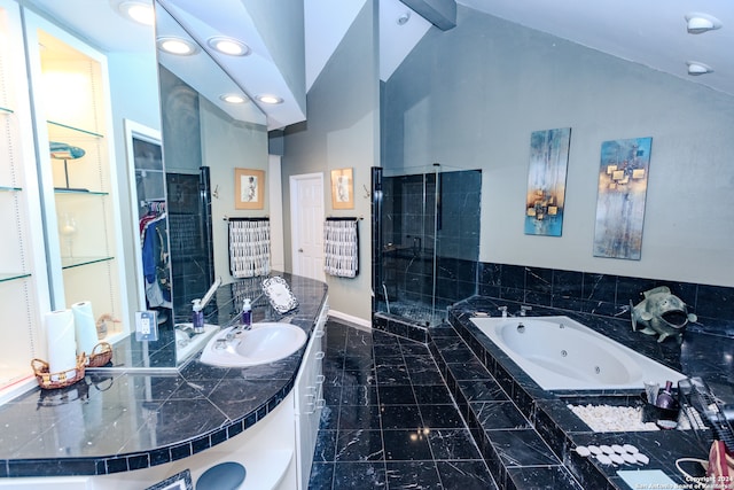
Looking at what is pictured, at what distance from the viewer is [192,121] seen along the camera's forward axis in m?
1.83

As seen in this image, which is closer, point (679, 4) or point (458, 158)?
point (679, 4)

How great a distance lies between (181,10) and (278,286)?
1.64 meters

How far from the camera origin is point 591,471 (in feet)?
5.09

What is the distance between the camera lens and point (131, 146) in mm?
1497

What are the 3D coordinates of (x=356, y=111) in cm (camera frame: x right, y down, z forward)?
(-14, -171, 424)

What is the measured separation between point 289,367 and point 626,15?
3.05 metres

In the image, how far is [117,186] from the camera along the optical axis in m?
1.52

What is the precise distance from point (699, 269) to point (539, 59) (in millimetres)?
2646

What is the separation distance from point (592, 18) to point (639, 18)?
0.53m

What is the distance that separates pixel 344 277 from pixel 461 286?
1576mm

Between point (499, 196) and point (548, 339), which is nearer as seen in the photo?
point (548, 339)

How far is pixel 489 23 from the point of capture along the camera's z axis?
402cm

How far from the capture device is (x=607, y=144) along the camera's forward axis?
337cm

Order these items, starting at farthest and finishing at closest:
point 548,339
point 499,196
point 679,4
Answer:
point 499,196, point 548,339, point 679,4

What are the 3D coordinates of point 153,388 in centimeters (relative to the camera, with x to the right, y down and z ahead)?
(-87, 59, 135)

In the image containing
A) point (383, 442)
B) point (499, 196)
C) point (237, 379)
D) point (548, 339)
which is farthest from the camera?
point (499, 196)

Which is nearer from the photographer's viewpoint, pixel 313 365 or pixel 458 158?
pixel 313 365

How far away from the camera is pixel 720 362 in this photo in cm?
246

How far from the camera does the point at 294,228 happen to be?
5184 mm

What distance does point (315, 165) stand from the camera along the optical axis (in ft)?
15.8

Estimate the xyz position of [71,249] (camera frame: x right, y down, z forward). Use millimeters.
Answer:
(-1314, 20, 1468)

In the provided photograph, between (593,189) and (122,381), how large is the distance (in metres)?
4.18
